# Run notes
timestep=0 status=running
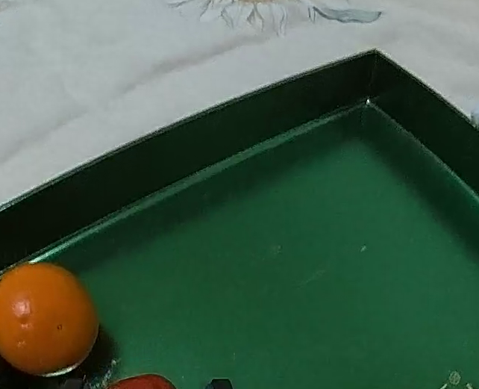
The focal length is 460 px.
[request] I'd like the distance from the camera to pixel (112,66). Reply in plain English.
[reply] It's 252mm away.
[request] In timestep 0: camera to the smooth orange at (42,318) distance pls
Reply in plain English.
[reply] Estimated at 124mm.
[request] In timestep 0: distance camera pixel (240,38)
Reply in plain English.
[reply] Estimated at 272mm.
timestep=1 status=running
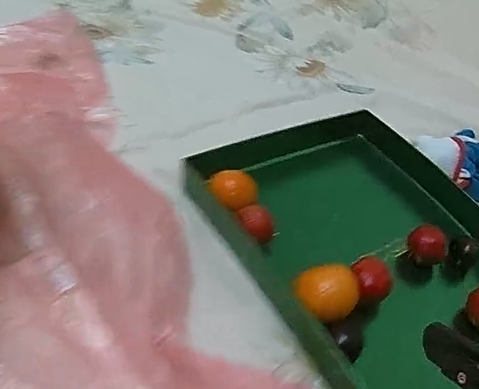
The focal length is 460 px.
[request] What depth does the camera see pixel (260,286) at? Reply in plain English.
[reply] The camera is 319mm from pixel (260,286).
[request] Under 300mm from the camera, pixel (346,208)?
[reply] no
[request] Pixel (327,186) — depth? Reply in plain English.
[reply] The depth is 421mm.
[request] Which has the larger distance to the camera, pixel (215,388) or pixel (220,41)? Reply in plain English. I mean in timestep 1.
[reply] Looks like pixel (220,41).
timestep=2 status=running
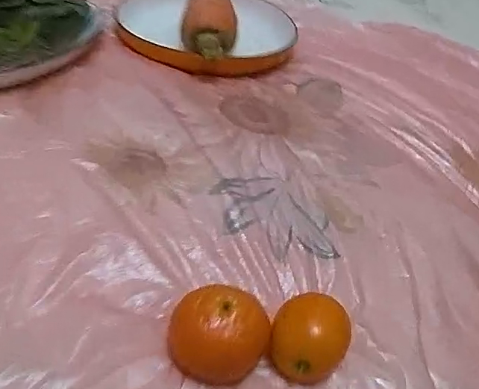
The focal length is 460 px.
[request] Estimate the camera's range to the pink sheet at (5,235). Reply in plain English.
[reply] Estimated at 215mm.
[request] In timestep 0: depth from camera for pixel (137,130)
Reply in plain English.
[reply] 217mm or so.
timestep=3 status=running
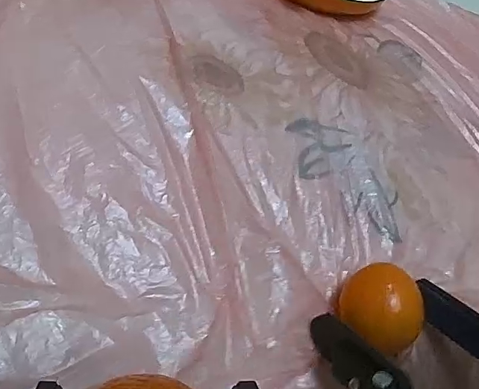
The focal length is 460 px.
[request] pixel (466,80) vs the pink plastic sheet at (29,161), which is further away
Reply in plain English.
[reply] My answer is pixel (466,80).
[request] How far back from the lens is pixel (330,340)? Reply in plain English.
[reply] Roughly 170mm.
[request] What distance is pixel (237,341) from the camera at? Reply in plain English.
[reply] Pixel (237,341) sits about 170mm away.
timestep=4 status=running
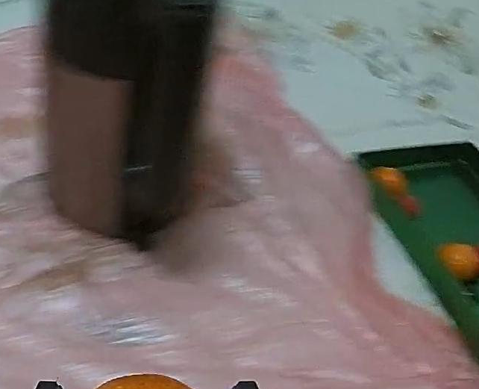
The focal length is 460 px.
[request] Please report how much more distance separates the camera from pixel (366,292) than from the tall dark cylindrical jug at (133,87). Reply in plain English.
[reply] The gap is 90mm.
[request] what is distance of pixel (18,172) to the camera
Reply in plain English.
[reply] Somewhere near 397mm.
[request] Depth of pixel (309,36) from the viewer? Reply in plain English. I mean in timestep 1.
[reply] Maybe 640mm.
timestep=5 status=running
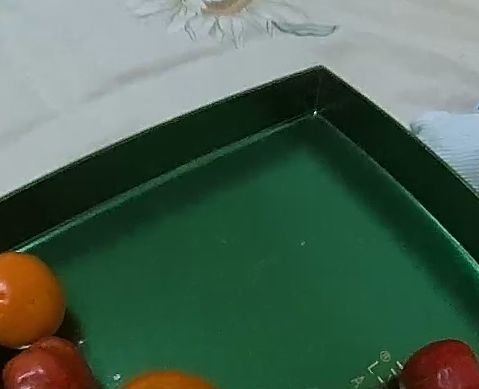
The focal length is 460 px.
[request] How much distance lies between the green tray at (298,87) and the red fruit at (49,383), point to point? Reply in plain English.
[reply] 197mm or so.
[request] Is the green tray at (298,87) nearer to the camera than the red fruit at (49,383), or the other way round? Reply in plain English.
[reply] Closer: the red fruit
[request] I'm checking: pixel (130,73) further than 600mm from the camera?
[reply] no
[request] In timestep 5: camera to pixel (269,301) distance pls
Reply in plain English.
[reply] Close to 186mm.
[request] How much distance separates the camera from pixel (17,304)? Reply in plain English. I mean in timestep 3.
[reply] 143mm from the camera.
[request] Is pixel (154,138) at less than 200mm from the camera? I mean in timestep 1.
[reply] no
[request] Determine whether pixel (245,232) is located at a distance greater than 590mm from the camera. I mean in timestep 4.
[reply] no
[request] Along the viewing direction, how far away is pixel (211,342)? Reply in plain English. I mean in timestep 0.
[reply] Roughly 153mm.
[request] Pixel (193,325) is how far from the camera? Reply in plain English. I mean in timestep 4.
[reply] That's 311mm.
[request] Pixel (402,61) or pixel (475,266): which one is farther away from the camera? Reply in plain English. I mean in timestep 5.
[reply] My answer is pixel (402,61).
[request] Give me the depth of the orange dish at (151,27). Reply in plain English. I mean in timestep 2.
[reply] About 392mm from the camera.
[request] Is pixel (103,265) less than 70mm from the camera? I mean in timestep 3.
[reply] no
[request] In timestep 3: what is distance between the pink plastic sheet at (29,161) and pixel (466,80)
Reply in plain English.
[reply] Somewhere around 367mm.
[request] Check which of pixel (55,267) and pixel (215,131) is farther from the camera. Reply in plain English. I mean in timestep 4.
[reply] I'd go with pixel (215,131).
